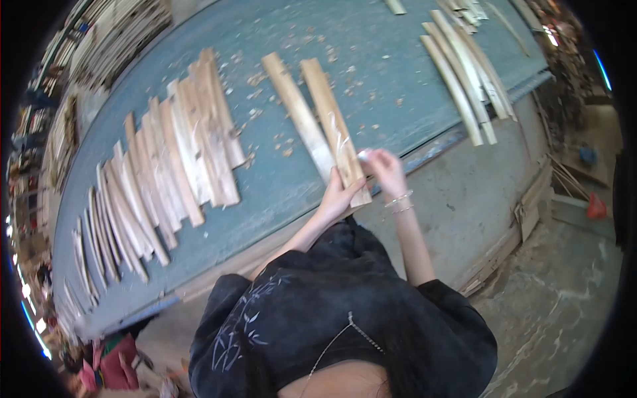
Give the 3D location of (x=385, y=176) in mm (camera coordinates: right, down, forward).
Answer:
(120, -43, 350)

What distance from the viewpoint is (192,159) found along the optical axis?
0.486 m

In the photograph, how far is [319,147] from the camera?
1.547 feet

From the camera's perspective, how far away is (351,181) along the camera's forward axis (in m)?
0.386

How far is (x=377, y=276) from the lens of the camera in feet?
0.720

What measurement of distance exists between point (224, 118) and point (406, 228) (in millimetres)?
511

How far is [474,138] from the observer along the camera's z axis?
46.3cm

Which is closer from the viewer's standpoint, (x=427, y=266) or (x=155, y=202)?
(x=427, y=266)

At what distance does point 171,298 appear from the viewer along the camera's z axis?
557mm

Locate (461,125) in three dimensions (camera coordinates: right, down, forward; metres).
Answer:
(0.481, -0.251, 0.525)

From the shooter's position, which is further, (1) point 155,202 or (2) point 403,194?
(1) point 155,202

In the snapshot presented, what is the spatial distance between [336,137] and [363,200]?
14.0 cm

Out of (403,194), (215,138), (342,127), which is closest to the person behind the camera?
(403,194)

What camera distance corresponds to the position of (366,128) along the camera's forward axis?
506mm

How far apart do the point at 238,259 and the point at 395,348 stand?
1.584ft

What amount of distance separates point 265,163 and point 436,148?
0.508 metres

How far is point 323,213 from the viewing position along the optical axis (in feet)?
1.139

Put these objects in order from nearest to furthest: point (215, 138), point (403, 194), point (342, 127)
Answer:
point (403, 194)
point (342, 127)
point (215, 138)

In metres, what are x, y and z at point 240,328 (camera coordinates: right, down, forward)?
(-0.080, 0.130, 0.168)

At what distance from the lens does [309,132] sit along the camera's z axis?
46.8 cm

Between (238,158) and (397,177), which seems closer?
(397,177)

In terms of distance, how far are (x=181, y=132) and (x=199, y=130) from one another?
0.069 meters

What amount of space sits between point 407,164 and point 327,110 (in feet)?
0.933
